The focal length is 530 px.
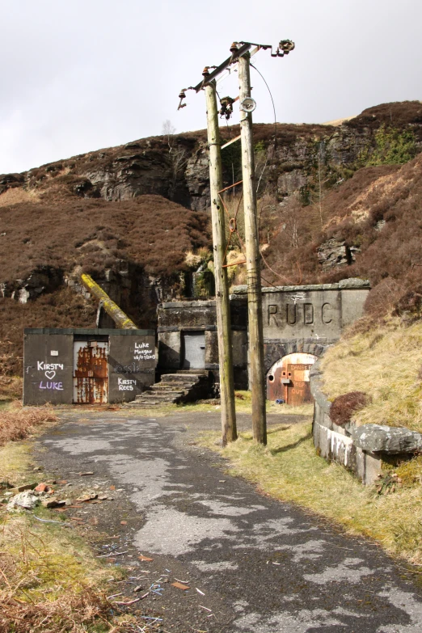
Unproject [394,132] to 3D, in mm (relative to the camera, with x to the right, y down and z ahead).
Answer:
(19344, -19472, 56156)

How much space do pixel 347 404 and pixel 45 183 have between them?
56899 mm

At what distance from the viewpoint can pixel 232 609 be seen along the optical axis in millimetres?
3559

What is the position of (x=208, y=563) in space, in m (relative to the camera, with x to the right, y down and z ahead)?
(-0.02, 2.04, 4.39)

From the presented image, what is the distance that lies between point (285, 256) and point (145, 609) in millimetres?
30817

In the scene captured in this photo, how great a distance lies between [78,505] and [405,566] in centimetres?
362

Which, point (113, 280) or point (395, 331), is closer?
point (395, 331)

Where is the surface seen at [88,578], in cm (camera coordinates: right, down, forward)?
(-88, 188, 382)

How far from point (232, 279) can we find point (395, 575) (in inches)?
1151

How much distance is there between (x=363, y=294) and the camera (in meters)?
19.5

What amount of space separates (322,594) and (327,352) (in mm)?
9213

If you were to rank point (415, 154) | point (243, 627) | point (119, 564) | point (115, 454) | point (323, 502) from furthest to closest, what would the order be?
point (415, 154) → point (115, 454) → point (323, 502) → point (119, 564) → point (243, 627)

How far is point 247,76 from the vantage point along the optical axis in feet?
31.6

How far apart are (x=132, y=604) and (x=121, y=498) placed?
2.97m

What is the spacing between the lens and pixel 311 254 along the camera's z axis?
31.5 meters

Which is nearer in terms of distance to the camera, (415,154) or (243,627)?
(243,627)

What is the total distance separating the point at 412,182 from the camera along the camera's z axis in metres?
29.6

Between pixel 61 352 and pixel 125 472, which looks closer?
pixel 125 472

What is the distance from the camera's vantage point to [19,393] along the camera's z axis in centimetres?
2294

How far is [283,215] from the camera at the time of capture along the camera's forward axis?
146 feet

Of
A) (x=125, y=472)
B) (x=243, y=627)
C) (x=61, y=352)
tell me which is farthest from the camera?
(x=61, y=352)

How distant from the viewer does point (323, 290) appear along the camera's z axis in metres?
20.0

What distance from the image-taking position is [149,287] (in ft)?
124
